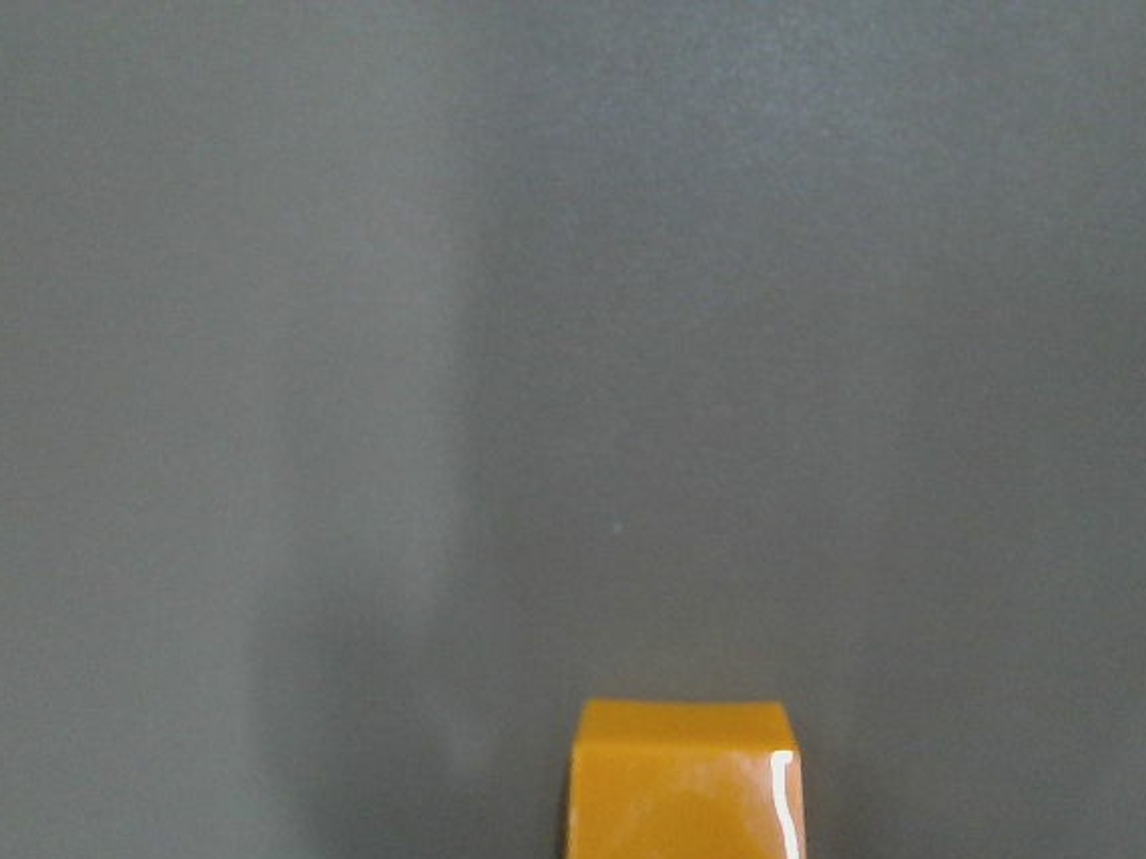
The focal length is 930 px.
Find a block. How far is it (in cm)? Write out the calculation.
Position in the image: (687, 827)
Endpoints: (568, 831), (803, 831)
Size in pixels = 803 - 568 = 235 px
Physical size ≈ 3.1 cm
Distance = focal length * physical size / size in pixels = 930 * 3.1 / 235 = 12.3 cm
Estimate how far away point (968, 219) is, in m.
0.137
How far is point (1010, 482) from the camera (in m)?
0.141
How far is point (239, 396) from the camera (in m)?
0.145
